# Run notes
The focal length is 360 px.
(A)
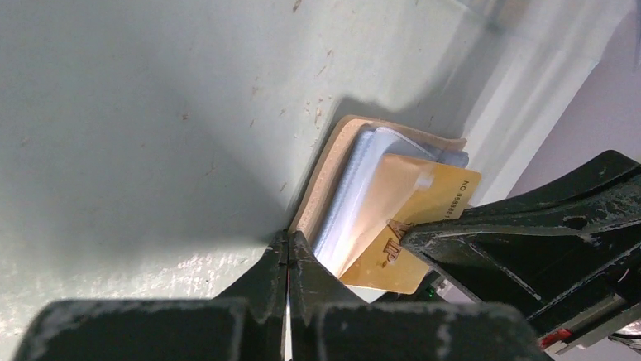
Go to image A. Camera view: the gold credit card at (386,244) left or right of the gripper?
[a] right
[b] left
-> a
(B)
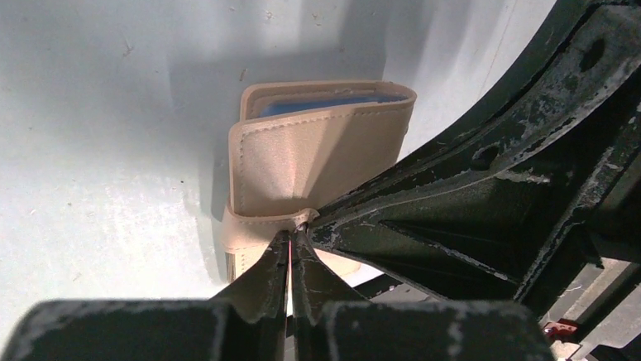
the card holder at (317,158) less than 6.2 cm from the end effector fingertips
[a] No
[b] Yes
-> b
